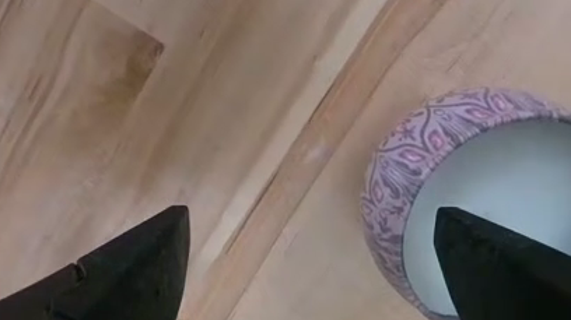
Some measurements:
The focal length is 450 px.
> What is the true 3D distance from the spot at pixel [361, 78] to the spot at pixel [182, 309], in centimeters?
distance from the spot at pixel [361, 78] to the spot at pixel [182, 309] is roughly 9.4 cm
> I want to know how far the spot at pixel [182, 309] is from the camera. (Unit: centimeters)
The distance between the lens and the spot at pixel [182, 309] is 15.0 cm.
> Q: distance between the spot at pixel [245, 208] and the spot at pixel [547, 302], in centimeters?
The spot at pixel [547, 302] lies at a distance from the spot at pixel [245, 208] of about 8.9 cm.
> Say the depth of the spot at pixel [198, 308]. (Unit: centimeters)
From the viewpoint of this photo, the spot at pixel [198, 308] is 15.0 cm away.
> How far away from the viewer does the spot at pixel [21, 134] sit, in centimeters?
The photo places the spot at pixel [21, 134] at a depth of 12.4 cm.
